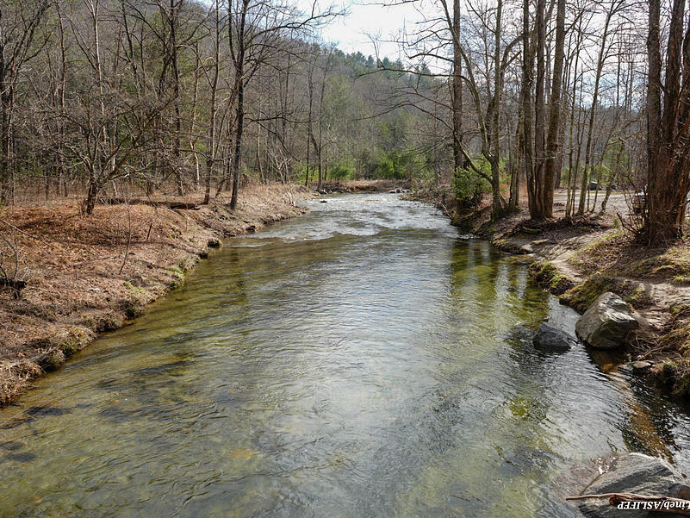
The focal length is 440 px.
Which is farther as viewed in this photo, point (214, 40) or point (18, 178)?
point (214, 40)

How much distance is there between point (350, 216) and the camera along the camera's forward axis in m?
24.8

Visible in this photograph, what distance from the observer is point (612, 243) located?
33.7ft

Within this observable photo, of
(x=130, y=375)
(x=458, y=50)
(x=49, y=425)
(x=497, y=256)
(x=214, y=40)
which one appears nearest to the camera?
(x=49, y=425)

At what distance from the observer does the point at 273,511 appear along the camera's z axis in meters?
3.70

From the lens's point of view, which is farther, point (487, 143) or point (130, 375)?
point (487, 143)

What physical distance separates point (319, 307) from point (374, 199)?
28.4 m

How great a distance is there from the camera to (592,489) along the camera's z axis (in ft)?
12.5

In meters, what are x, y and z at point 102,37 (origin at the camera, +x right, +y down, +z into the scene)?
(-15.18, -13.89, 27.42)

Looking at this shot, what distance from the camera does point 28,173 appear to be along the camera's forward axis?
17.3 metres

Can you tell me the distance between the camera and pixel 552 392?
5547 mm

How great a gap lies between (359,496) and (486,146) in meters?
16.8

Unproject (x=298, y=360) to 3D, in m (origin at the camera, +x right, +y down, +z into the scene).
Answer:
(-0.70, 1.52, 6.53)

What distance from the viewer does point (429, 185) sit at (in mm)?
30287

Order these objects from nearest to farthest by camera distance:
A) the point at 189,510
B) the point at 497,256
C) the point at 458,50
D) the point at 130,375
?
the point at 189,510, the point at 130,375, the point at 497,256, the point at 458,50

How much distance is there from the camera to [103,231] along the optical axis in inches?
472

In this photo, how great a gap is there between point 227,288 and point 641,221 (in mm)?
9401

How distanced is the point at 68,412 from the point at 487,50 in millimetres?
20128

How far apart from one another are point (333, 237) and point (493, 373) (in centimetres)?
1222

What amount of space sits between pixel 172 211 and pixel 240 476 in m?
14.1

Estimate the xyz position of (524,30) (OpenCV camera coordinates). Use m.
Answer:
(6.22, -7.93, 15.07)

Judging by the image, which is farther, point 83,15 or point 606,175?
point 83,15

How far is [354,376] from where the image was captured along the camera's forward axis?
605 cm
